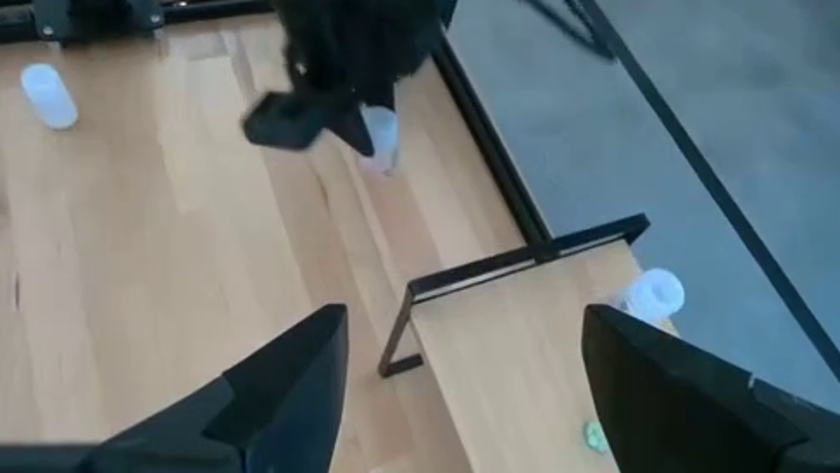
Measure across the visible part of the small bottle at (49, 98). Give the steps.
Actual size ≈ 6.7 cm
Edges: (31, 64), (66, 128)
Apparent size = √((66 − 31)² + (128 − 64)²) = 73 px
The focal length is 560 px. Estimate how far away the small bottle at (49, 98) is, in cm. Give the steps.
Depth = focal length × actual size / apparent size = 560 × 6.7 / 73 = 51.4 cm
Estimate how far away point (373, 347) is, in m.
0.527
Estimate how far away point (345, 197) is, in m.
0.594
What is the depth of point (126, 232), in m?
0.529
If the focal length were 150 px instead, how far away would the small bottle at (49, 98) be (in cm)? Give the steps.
Depth = focal length × actual size / apparent size = 150 × 6.7 / 73 = 13.8 cm
